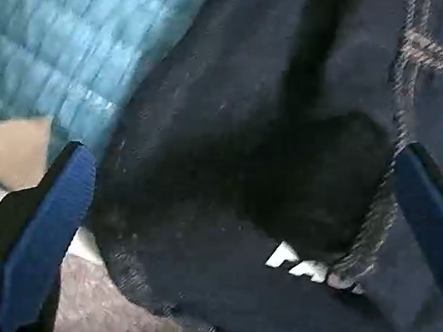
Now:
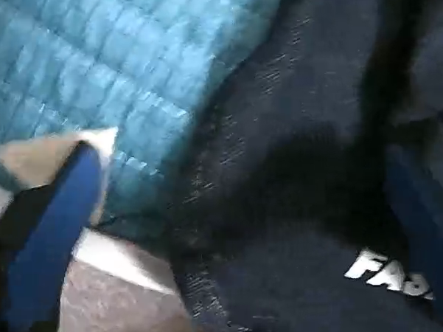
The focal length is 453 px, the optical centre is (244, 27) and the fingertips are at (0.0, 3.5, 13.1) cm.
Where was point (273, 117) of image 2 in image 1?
[189, 112]
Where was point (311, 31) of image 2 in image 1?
[227, 32]
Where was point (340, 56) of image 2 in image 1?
[261, 56]
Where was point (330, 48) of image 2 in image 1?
[249, 48]
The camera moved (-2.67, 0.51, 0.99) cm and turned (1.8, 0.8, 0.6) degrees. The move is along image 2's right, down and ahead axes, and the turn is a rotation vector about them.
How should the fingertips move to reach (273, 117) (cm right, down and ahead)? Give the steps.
Match in image 1: (189, 112)
Lens distortion: small
Without the rotation = (189, 112) rotated by (-1.8, -0.8, -0.6) degrees = (183, 128)
Shift in x = 183 - 273 = -90 px
Pixels from centre = 183 - 244 = -61 px
Depth = (focal length · move right - pixels from centre · move ahead) / shift = (453 · (-2.67) - (-61) · 0.99) / (-90) = (-1209.51 - (-60.39)) / (-90) = -1149.12 / (-90) = 12.8 cm
Right of the camera = (x - centre x) · depth / focal length = (273 - 244) · 12.8 / 453 = 0.8 cm
Down from the camera = (y - centre y) · depth / focal length = (117 - 27) · 12.8 / 453 = 2.5 cm
From the fingertips = (right, down, depth) - fingertips = (0.8, 2.5, 12.8) - (0.0, 3.5, 13.1) = (0.8, -1.0, -0.3) cm
Between the fingers? yes
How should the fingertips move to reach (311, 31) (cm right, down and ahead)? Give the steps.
Match in image 1: (227, 32)
Lens distortion: small
Without the rotation = (227, 32) rotated by (-1.8, -0.8, -0.6) degrees = (221, 46)
Shift in x = 221 - 311 = -90 px
Pixels from centre = 221 - 244 = -23 px
Depth = (focal length · move right - pixels from centre · move ahead) / shift = (453 · (-2.67) - (-23) · 0.99) / (-90) = (-1209.51 - (-22.77)) / (-90) = -1186.74 / (-90) = 13.2 cm
Right of the camera = (x - centre x) · depth / focal length = (311 - 244) · 13.2 / 453 = 2.0 cm
Down from the camera = (y - centre y) · depth / focal length = (31 - 27) · 13.2 / 453 = 0.1 cm
From the fingertips = (right, down, depth) - fingertips = (2.0, 0.1, 13.2) - (0.0, 3.5, 13.1) = (2.0, -3.4, 0.1) cm
Between the fingers? no
